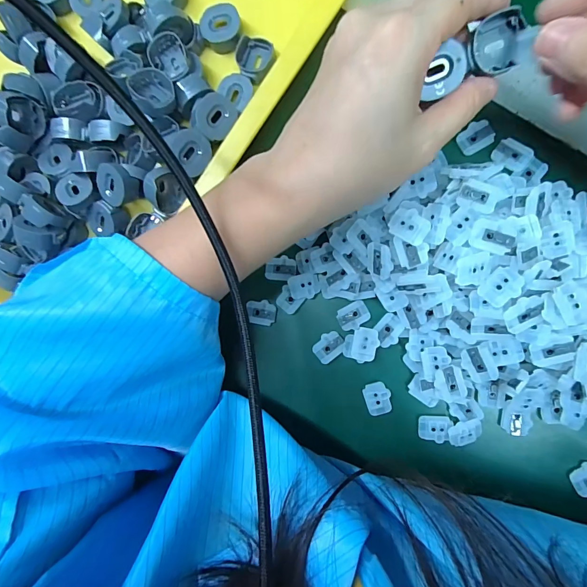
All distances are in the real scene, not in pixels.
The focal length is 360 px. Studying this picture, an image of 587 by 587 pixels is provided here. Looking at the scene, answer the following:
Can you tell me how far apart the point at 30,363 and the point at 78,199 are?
0.408 feet

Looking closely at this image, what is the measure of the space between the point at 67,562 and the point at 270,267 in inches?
7.18

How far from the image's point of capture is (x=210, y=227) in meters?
0.159

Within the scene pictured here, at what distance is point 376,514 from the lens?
19.2 centimetres

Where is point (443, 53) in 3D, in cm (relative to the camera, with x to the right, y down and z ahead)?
(7.3, -11.6, 17.2)

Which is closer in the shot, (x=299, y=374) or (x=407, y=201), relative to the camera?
(x=407, y=201)

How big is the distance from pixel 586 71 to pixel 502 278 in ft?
0.312

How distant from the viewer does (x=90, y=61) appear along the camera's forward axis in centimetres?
13.2

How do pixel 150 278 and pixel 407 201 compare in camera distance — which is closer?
pixel 150 278

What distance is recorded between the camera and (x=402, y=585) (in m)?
0.167

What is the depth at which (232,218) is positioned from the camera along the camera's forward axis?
170 mm

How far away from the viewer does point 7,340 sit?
0.174m

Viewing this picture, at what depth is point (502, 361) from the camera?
8.11 inches

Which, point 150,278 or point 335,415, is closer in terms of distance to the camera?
point 150,278

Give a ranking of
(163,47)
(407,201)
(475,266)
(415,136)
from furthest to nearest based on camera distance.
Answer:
(163,47), (407,201), (475,266), (415,136)

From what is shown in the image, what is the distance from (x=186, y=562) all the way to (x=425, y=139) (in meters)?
0.217

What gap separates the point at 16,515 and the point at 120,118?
0.780 ft

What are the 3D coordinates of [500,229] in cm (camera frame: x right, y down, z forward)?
(11.0, -3.4, 18.6)

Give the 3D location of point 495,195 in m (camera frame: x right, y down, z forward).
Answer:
(0.112, -0.054, 0.196)

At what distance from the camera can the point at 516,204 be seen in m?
0.212

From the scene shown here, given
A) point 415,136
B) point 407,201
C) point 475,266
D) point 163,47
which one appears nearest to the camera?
point 415,136

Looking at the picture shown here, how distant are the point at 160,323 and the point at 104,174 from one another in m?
0.127

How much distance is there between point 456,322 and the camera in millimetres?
208
